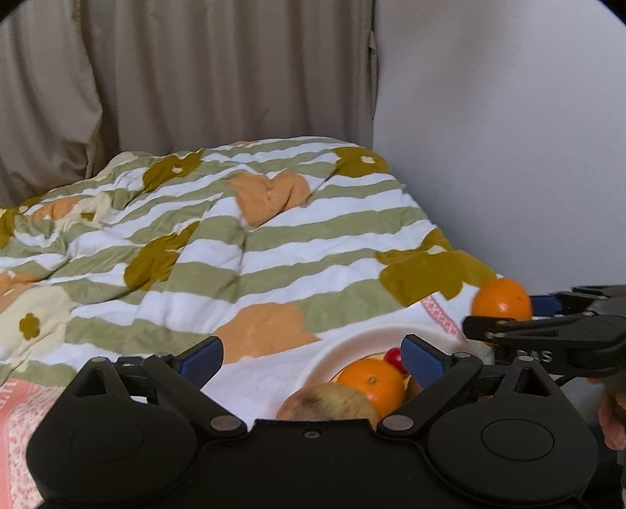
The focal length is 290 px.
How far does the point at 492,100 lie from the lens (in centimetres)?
54.6

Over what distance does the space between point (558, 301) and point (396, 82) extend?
101.0 cm

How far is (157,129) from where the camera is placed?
1.004 metres

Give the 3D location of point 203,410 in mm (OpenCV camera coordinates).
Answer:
(-28, 35, 66)

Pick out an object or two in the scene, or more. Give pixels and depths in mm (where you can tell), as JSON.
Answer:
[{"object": "brownish apple", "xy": [329, 401], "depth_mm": 171}, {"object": "small red fruit", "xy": [394, 357]}, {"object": "pink patterned cloth", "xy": [20, 415]}, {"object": "white bowl", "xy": [333, 346], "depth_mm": 253}, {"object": "beige curtain", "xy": [176, 78], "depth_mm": 874}]

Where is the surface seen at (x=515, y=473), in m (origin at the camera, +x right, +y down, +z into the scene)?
(0.040, 0.040, 0.037)

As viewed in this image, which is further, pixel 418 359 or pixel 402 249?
pixel 402 249

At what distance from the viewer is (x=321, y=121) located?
4.039ft

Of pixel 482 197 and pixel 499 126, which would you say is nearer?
pixel 499 126

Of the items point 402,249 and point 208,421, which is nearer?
point 208,421

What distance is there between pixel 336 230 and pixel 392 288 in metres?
0.256

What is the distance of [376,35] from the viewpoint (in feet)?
2.813

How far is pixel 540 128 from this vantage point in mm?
448

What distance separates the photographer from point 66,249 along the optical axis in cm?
61.4

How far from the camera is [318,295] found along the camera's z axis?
0.512 metres

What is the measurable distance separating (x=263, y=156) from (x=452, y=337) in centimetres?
89.9

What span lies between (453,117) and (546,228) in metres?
0.418

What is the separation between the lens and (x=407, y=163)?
0.998m
